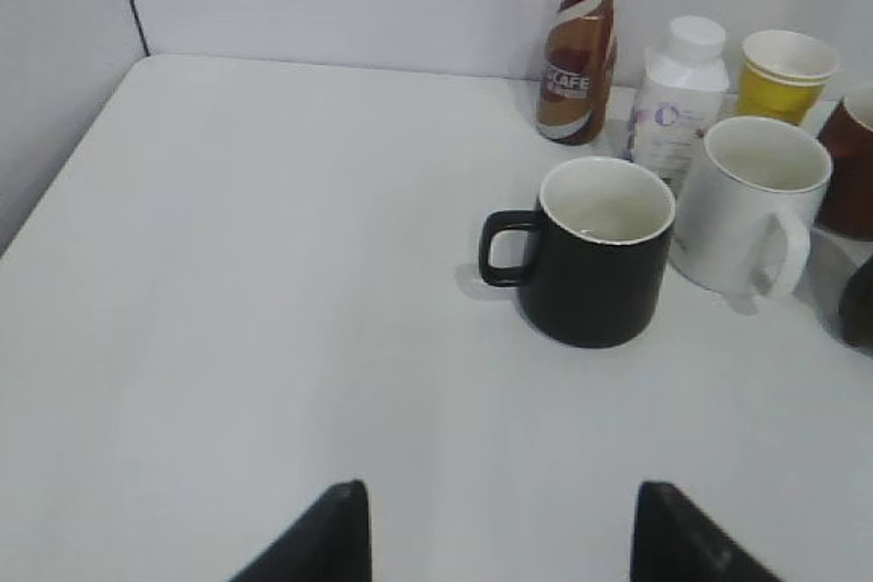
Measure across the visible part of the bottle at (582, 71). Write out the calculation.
True span ≈ 5.1 cm
Opposite edges: (546, 66), (612, 75)
Span in the image = √((612 − 546)² + (75 − 66)²) = 67 px
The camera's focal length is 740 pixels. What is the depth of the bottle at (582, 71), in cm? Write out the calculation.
Depth = focal length × true span / span in the image = 740 × 5.1 / 67 = 56.3 cm
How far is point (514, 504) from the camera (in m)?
0.382
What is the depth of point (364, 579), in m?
0.114
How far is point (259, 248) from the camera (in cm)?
50.2
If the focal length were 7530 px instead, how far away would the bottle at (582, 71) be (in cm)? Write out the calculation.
Depth = focal length × true span / span in the image = 7530 × 5.1 / 67 = 573.2 cm
